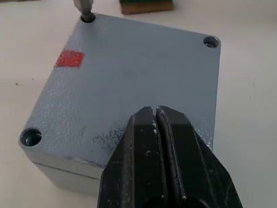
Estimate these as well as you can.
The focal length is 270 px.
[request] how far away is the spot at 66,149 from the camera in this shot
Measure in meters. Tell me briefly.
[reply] Estimated at 0.096 m.
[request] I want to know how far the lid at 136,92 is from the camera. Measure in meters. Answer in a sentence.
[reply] It's roughly 0.110 m from the lens.
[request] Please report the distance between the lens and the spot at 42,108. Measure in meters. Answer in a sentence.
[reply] Its depth is about 0.103 m.
